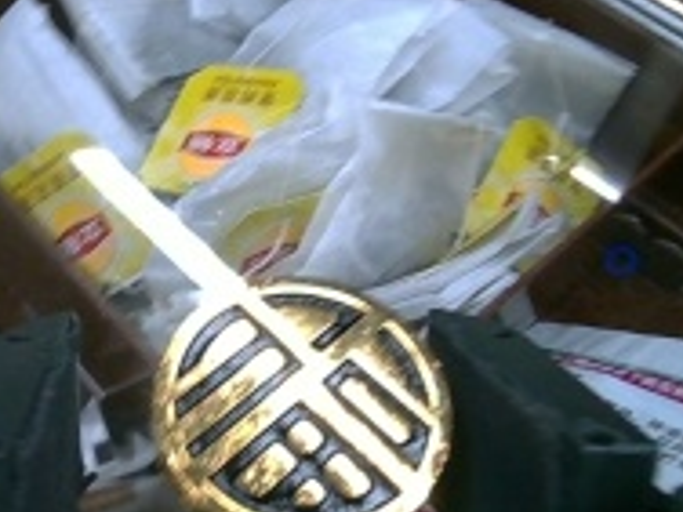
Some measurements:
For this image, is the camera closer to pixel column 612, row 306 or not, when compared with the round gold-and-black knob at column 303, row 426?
Nope
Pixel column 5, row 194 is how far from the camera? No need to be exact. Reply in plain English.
About 0.13 metres.
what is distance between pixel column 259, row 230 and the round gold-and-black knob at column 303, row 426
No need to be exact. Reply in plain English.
Straight line: 0.06 metres.
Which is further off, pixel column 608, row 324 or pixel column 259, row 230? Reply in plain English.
The farther one is pixel column 608, row 324.
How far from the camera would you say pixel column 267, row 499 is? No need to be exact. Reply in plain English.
The depth is 0.08 metres.
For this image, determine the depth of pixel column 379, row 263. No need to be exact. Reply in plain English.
It's 0.15 metres away.
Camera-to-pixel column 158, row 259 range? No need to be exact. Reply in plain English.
Depth: 0.13 metres.
